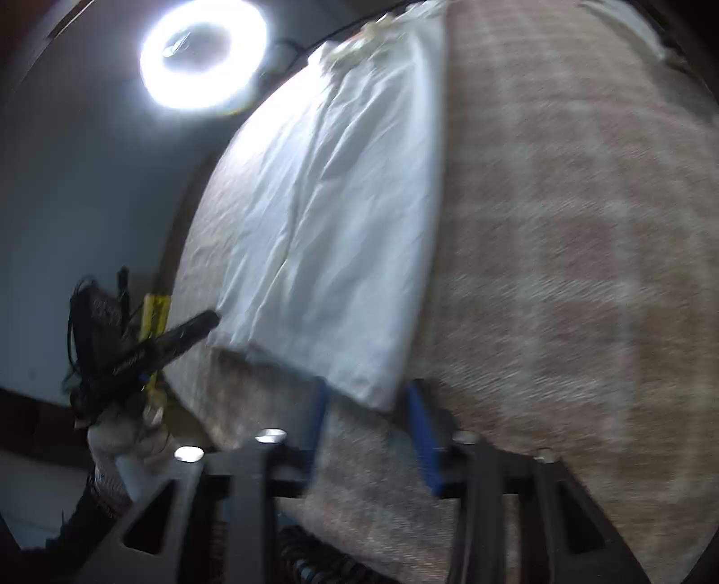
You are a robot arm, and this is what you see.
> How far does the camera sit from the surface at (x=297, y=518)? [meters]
0.145 meters
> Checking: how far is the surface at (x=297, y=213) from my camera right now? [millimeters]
199 millimeters
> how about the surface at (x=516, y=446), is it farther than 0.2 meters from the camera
no
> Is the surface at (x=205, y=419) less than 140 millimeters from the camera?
no
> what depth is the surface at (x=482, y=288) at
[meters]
0.113 meters
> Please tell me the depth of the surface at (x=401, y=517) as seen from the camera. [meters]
0.107 meters
